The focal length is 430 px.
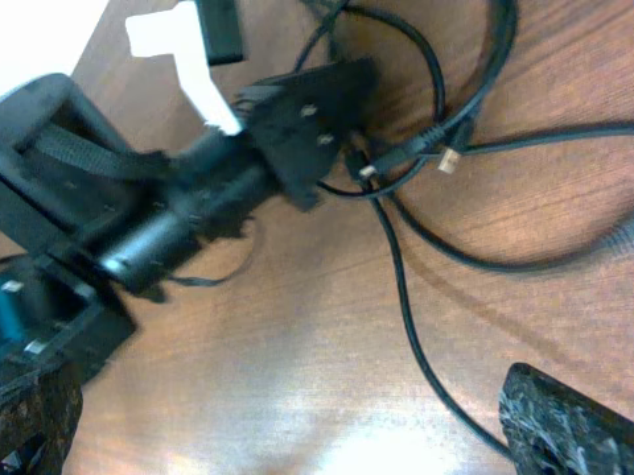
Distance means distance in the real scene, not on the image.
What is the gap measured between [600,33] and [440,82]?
0.080m

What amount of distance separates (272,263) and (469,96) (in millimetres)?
210

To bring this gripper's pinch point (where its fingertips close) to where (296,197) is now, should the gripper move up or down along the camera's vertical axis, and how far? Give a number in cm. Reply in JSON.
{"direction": "up", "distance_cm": 5.7}

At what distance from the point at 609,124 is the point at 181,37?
0.690 feet

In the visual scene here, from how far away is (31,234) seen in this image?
0.617ft

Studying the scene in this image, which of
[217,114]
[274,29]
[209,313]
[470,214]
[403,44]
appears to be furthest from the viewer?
[209,313]

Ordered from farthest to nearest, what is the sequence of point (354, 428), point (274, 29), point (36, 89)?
1. point (274, 29)
2. point (354, 428)
3. point (36, 89)

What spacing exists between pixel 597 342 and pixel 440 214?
10.5 centimetres

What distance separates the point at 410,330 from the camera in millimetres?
290

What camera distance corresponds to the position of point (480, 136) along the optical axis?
0.826 ft

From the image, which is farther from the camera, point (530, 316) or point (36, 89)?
point (530, 316)

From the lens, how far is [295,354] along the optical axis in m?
0.370

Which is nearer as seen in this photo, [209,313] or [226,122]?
[226,122]

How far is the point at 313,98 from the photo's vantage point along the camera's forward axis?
23.9 cm

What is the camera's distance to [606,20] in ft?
0.684

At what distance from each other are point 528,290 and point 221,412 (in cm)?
34.5

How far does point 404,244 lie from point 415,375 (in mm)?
87

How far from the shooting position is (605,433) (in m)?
0.068

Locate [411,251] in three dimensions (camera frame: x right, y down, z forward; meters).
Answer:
(0.062, 0.009, 0.286)

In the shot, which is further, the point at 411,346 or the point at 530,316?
the point at 411,346

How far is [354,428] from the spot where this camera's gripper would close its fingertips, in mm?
261

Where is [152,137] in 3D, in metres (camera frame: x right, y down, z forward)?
(-0.210, -0.127, 0.535)

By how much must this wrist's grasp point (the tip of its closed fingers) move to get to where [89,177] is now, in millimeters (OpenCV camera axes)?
(-96, -61, 90)

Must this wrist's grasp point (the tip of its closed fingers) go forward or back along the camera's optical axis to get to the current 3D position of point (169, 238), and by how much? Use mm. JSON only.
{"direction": "forward", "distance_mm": 127}

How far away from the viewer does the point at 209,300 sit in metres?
0.460

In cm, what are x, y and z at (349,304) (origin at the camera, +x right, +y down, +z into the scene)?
(2.4, 5.0, 32.6)

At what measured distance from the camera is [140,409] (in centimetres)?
60.0
